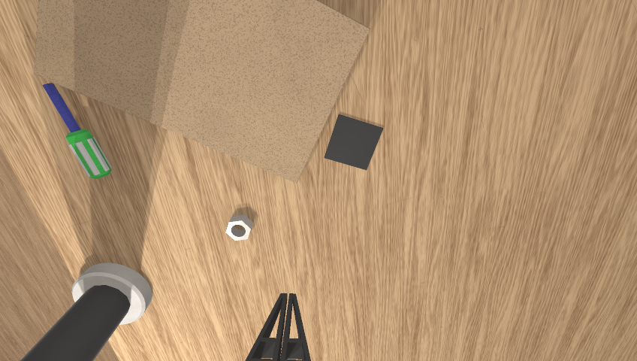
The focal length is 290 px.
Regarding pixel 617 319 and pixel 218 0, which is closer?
pixel 218 0

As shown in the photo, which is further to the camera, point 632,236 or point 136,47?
point 632,236

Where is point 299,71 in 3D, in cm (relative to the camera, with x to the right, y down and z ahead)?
(-1.7, -9.5, 25.5)

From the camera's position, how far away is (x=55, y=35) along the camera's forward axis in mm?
244

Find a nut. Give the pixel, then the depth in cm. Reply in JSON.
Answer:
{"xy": [236, 232], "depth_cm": 34.2}

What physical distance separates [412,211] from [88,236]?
1.274ft

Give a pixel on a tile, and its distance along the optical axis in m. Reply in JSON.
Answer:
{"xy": [353, 142], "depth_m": 0.301}

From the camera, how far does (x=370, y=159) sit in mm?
308

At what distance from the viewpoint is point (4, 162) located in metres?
1.144

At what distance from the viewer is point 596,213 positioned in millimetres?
339

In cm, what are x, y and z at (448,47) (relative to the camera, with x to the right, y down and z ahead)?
(11.8, -12.1, 26.6)

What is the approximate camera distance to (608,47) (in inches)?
10.46

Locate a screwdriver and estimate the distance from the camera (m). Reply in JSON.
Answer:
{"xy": [80, 139], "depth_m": 0.282}

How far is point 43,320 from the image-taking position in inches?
59.29

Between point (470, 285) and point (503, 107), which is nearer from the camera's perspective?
point (503, 107)

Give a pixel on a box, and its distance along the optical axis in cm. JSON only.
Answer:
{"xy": [208, 68], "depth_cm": 25.4}

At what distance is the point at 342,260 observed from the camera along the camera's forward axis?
1.203 feet

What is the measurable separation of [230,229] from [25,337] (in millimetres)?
2065

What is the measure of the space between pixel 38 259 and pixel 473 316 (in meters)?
1.784

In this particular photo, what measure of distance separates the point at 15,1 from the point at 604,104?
1.806 feet

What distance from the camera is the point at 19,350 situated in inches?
63.08
